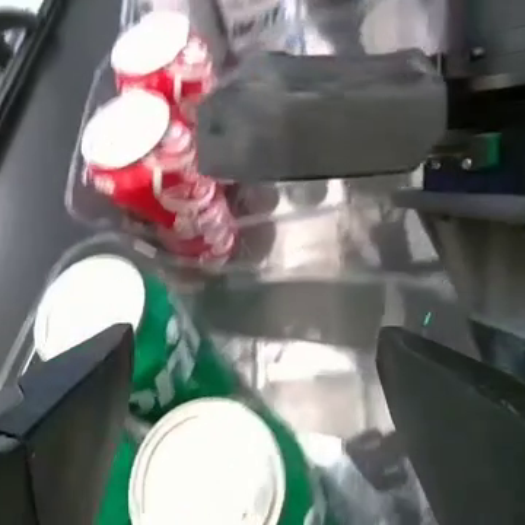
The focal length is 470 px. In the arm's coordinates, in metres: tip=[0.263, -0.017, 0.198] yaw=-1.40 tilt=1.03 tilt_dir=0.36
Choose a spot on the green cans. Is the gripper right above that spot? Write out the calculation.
Green cans: at (206, 464)
Going straight down, the gripper lands at: (340, 507)
Offset right in the picture: about -0.033 m
Offset up in the picture: about -0.008 m, after correcting for the viewing angle (in raw pixels, the point is above the landing spot)
Picture right, in the arm's axes = (cos(yaw), sin(yaw)) = (cos(-1.40), sin(-1.40)) = (0.170, -0.985)
Picture up, in the arm's axes = (-sin(yaw), cos(yaw)) = (0.985, 0.170)
Move = offset right * picture right + offset up * picture up = -0.033 * (0.170, -0.985) + (-0.008) * (0.985, 0.170) = (-0.013, 0.031) m
Target = tip + move = (0.263, -0.017) + (-0.013, 0.031) = (0.250, 0.014) m
Length of the move = sqrt((-0.013)^2 + 0.031^2) = 0.034 m
Lined up (within 0.02 m)? 0.034 >= 0.02, so no
